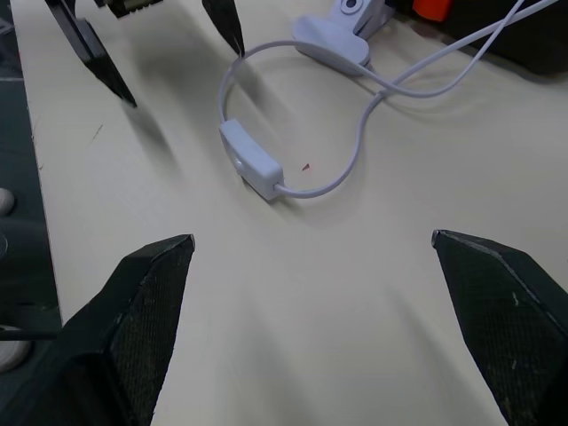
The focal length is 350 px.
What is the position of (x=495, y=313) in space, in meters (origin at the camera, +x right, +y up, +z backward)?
(0.046, -0.021, -0.073)

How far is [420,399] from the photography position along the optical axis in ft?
0.544

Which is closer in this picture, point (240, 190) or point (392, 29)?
point (240, 190)

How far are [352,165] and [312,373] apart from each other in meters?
0.130

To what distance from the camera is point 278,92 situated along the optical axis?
0.273m

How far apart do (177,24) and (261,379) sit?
0.299m

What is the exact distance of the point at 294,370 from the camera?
174 mm

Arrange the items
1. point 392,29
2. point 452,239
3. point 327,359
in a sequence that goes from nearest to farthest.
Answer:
point 452,239, point 327,359, point 392,29

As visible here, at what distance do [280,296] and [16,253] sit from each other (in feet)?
1.004

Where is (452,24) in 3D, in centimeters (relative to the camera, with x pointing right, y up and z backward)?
(14.3, 15.6, -28.7)

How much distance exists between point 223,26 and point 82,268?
0.172 metres

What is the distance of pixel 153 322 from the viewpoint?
0.072m

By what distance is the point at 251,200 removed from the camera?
0.224 metres

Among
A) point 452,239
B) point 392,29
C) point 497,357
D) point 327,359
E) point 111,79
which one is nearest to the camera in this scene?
point 497,357

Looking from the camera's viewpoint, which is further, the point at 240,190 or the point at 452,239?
the point at 240,190

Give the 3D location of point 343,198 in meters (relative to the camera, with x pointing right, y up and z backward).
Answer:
(0.041, 0.009, -0.225)

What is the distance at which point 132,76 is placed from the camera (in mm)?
278

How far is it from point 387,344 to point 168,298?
138mm

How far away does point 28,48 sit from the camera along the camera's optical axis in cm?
29.6

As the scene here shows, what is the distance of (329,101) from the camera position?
10.59 inches

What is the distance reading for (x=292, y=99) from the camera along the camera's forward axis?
0.269m

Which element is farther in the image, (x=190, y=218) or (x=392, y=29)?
(x=392, y=29)

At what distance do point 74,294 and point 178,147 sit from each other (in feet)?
0.369
